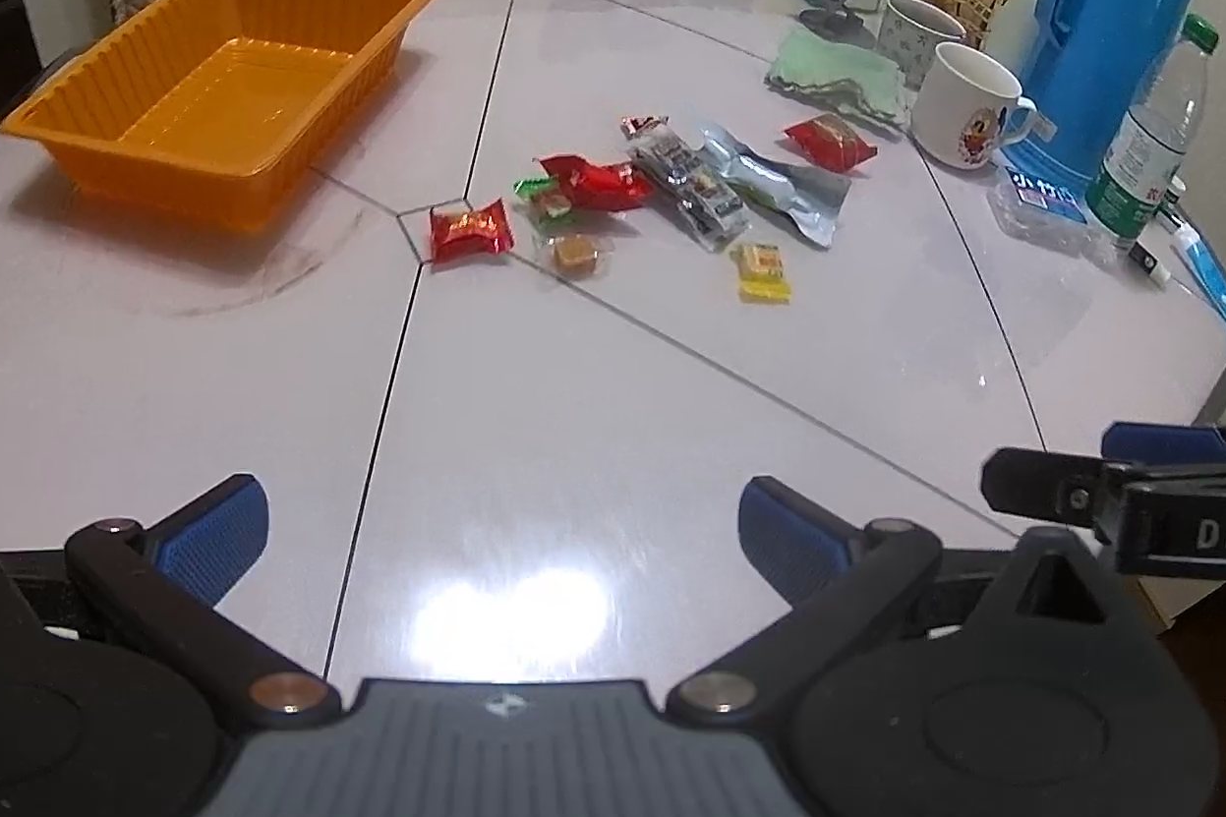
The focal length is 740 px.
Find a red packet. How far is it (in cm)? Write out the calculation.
Pixel: (469, 231)
Edges: (429, 237), (508, 222)
Span in the image = sqrt((508 - 429)**2 + (237 - 222)**2) = 80 px
Real span ~ 4.6 cm
Distance = focal length * real span / span in the image = 740 * 4.6 / 80 = 42.5 cm
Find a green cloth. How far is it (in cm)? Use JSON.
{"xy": [837, 74], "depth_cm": 56.6}
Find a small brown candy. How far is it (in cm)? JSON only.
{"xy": [573, 255], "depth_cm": 40.8}
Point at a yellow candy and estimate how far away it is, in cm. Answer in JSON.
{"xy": [765, 270], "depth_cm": 41.0}
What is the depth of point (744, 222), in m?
0.45
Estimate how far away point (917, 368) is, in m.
0.38
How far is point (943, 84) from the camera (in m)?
0.49
